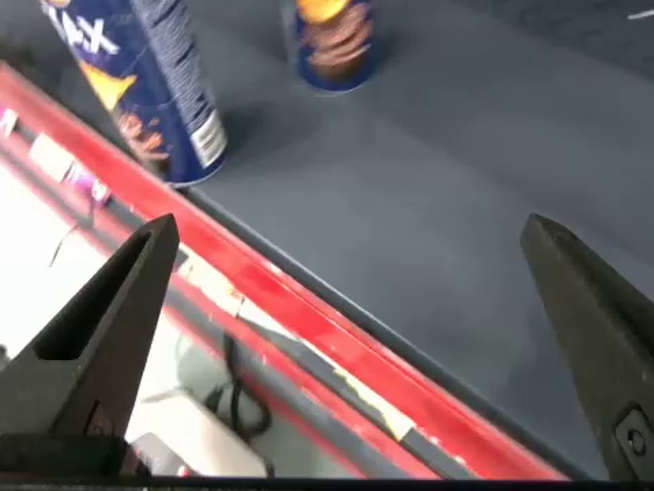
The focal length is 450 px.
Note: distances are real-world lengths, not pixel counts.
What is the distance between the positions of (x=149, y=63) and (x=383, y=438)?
0.579m

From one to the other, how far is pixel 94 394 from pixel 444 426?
0.719 ft

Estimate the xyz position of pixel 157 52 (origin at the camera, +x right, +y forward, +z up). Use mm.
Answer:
(-80, 209, 91)

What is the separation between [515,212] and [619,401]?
227 mm

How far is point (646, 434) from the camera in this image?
7.8 cm

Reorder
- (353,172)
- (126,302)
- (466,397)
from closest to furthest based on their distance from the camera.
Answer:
1. (126,302)
2. (466,397)
3. (353,172)

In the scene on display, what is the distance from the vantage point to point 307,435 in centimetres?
106.7

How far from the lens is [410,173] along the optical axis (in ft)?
1.023

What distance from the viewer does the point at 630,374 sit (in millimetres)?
82

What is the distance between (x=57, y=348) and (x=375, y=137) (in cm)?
28.0

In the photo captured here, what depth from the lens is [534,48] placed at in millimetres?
370

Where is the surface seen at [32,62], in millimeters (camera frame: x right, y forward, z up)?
(-259, 385, 161)

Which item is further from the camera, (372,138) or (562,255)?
(372,138)

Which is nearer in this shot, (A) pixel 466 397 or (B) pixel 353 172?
(A) pixel 466 397

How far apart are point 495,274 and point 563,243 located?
17.3 centimetres

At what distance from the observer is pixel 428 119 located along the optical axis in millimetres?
336

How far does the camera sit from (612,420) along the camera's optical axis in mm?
87

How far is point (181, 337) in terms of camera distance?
1.185 metres

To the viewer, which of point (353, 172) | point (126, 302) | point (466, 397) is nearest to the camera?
point (126, 302)

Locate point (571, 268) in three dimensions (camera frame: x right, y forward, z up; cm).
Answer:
(5.4, 10.2, -0.5)

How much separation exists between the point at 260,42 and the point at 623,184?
299 mm

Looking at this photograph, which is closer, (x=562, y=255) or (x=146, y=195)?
(x=562, y=255)

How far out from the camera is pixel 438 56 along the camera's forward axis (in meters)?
0.367
